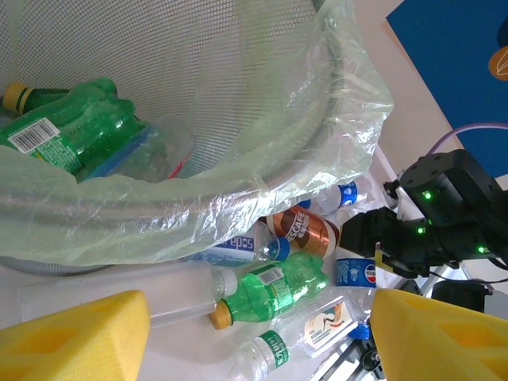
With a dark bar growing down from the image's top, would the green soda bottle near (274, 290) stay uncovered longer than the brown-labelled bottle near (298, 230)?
Yes
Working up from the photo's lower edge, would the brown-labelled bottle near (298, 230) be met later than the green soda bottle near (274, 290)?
Yes
